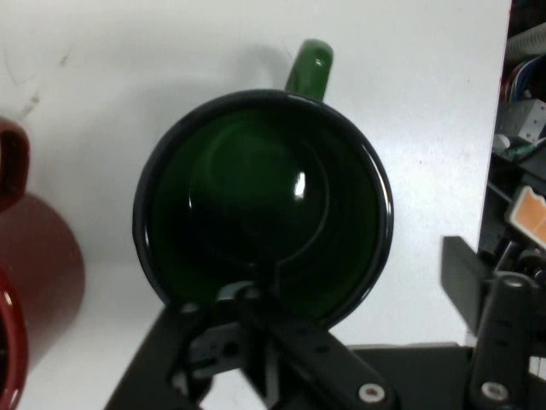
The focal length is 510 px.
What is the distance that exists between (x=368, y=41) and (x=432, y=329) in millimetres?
151

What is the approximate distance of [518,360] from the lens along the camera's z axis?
0.343 feet

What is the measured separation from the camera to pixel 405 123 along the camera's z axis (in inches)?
10.10

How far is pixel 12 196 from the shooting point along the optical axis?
0.760 ft

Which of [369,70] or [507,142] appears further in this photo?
[507,142]

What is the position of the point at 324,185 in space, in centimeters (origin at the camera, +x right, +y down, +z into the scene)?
(2.3, -0.8, 22.8)

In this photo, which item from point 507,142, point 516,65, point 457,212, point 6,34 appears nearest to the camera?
point 6,34

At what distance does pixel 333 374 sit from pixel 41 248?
0.156 meters

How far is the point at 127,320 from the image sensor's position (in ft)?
0.862

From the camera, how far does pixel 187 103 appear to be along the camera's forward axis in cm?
24.8

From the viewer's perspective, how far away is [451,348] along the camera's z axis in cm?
11.7

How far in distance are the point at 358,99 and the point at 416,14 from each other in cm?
4.8

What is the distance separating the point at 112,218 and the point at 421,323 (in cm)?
16.8

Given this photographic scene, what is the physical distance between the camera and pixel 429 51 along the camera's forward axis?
0.252m

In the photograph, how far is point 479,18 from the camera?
0.825 feet

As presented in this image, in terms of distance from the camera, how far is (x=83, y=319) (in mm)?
261

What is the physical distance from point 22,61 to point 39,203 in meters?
0.066

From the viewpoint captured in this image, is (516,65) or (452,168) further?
(516,65)

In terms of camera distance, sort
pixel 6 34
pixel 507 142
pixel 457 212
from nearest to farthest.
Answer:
pixel 6 34, pixel 457 212, pixel 507 142

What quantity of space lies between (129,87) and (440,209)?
0.541ft

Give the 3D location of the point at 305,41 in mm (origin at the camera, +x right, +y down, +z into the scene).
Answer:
(15, -74, 235)

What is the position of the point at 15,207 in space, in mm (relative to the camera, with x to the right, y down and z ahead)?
(-111, 2, 225)
